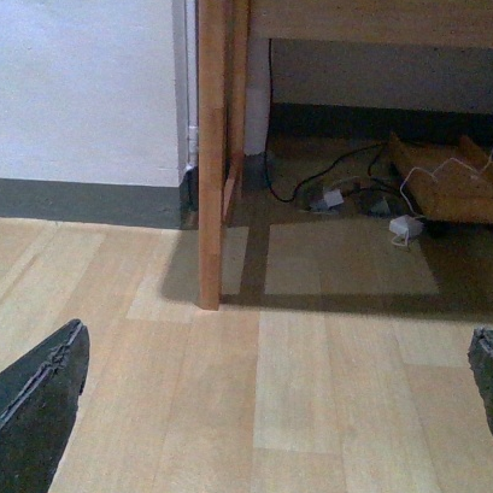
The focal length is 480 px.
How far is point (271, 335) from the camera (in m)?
0.828
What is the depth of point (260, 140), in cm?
122.9
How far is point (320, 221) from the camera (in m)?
1.163
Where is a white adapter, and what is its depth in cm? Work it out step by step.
Location: (403, 227)
Edge pixels: (392, 220), (418, 233)
Span in pixels = sqrt((418 - 392)^2 + (233 - 220)^2) = 29 px
Actual span: about 6.5 cm
Depth = focal length * actual span / span in pixels = 480 * 6.5 / 29 = 107.6 cm
